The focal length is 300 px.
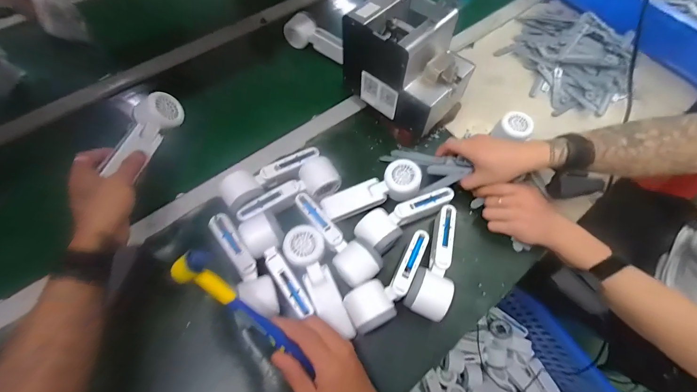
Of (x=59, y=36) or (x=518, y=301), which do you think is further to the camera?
(x=518, y=301)

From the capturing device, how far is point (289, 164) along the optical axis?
0.485 metres

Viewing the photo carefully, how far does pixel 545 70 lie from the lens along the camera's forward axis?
24.60 inches

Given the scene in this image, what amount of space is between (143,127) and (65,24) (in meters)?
0.381

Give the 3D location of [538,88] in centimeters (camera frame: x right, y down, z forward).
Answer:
(39.7, -22.6, 62.3)

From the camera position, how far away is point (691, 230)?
23.14 inches

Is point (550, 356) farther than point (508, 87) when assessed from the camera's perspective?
Yes

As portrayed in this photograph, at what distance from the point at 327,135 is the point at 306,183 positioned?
12.8cm

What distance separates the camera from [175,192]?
51.2 centimetres

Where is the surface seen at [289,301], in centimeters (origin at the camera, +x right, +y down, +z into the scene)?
(-7.8, 14.0, 39.6)

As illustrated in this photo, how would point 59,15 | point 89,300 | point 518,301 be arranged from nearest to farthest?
point 89,300
point 59,15
point 518,301

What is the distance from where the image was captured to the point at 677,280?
55.3 centimetres

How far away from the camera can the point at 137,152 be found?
16.05 inches

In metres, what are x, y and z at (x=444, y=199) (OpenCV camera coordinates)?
(0.151, 0.005, 0.468)

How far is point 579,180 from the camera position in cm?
42.7

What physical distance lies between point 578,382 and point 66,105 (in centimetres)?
127.4

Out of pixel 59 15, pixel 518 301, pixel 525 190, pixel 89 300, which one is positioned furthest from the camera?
pixel 518 301

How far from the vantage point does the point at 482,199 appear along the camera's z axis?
0.495 meters

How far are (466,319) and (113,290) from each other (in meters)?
0.445

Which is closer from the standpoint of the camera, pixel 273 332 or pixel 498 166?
pixel 273 332

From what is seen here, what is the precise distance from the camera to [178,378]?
0.394m

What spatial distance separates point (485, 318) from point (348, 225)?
63.4 cm

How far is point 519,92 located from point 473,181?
0.940ft
